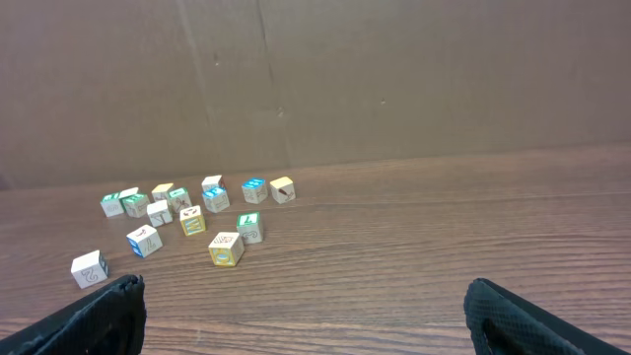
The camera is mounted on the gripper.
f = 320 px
Q1. lateral delta fingertips to the yellow cube at (191,217)
A1. Left 18.0 cm.

Q2. distance from camera to the yellow cube at (191,217)?
A2. 47.0 cm.

